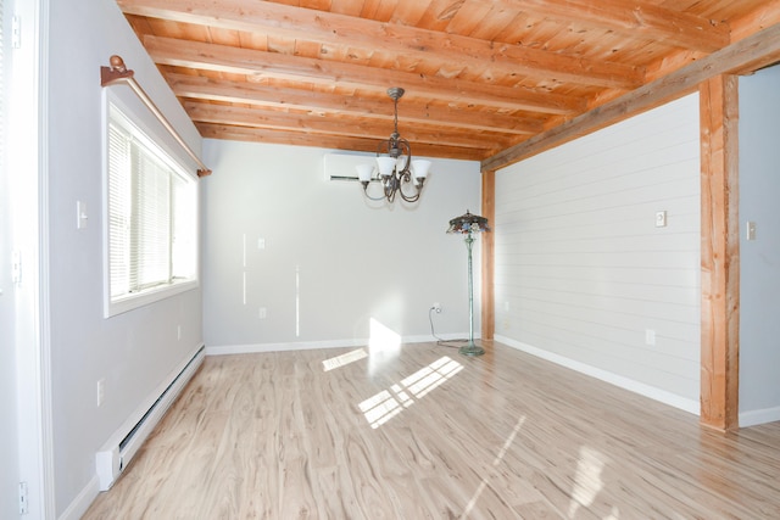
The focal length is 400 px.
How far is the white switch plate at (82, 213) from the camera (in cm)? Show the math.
Edges: (81, 200), (82, 229)
Actual size ≈ 12.1 cm
Size in the image = √((82 - 81)² + (229 - 200)²) = 29 px
Distance from the camera = focal length · actual size / size in the image = 400 · 12.1 / 29 = 166.9 cm
